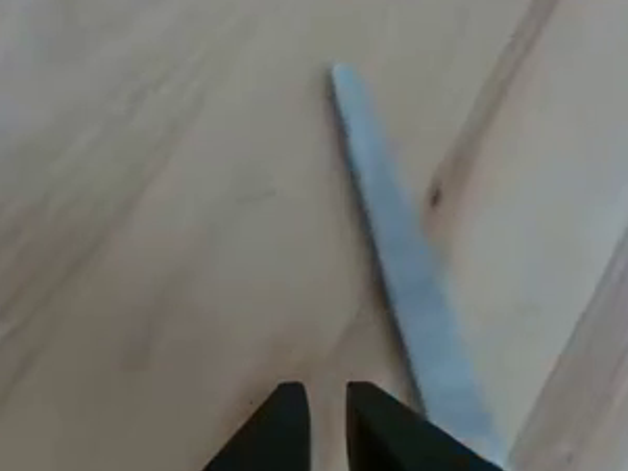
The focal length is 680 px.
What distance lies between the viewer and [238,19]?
126 mm

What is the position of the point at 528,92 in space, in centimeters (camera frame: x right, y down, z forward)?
(4.5, -3.0, 15.0)

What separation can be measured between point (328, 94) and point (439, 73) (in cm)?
2.5

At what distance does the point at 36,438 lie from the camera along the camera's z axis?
0.362ft

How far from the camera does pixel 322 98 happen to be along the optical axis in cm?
13.2

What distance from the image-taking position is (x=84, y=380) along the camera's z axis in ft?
0.373

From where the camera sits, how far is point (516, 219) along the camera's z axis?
0.487ft

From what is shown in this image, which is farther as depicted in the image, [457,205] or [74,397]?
[457,205]

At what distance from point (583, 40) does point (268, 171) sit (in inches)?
3.12

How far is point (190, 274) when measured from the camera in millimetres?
121

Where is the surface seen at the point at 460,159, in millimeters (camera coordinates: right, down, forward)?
(30, -15, 144)

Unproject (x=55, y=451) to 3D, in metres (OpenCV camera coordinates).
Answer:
(-0.045, 0.037, 0.111)

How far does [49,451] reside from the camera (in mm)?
111

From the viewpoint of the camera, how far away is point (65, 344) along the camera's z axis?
0.113 m

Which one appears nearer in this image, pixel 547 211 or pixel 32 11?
pixel 32 11

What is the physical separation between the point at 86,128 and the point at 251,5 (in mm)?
38

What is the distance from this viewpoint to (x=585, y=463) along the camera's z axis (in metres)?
0.155

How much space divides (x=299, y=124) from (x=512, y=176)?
4.9 cm

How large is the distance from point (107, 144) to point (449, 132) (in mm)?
69

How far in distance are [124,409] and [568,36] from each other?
122 mm

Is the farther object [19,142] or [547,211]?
[547,211]
